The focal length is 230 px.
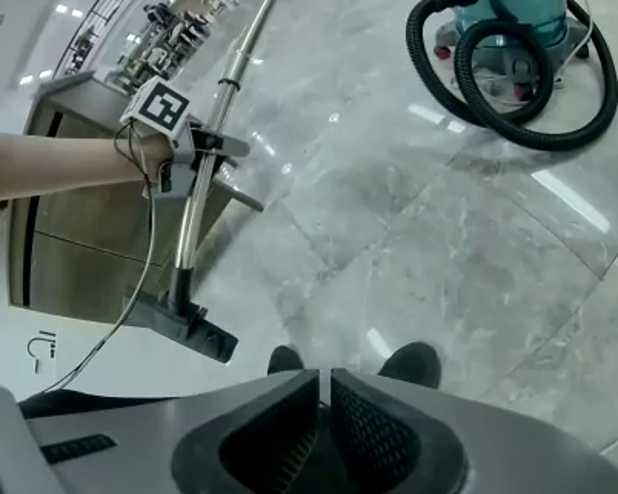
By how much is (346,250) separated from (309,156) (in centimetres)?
39.5

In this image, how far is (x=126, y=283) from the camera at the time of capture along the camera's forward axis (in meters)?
0.763

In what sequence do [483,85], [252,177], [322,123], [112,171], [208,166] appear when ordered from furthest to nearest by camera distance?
[252,177]
[322,123]
[483,85]
[208,166]
[112,171]

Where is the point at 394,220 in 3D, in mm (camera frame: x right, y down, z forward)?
(203, -64, 532)

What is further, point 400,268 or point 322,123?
point 322,123

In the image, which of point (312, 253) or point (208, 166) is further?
point (312, 253)

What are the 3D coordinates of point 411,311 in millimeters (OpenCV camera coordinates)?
(212, 134, 447)

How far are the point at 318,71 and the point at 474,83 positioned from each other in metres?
0.831

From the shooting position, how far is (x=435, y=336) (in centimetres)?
40.1

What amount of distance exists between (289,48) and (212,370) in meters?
1.848

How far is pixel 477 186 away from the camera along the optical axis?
1.410ft

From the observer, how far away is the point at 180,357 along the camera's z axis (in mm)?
953

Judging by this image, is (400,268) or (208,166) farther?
(400,268)

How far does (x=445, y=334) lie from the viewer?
1.285 ft

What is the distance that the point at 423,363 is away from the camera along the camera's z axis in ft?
1.259

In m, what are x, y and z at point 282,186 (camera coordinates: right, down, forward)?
(-0.098, -0.217, 0.832)

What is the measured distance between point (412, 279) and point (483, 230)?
18.0 centimetres

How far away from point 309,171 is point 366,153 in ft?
0.676

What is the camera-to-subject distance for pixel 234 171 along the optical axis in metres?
1.106

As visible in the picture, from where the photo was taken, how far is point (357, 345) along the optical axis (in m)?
0.494

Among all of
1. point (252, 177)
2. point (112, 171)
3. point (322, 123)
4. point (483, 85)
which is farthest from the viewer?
point (252, 177)

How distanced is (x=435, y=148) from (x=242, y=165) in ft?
2.826

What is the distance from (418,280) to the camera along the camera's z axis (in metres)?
0.456
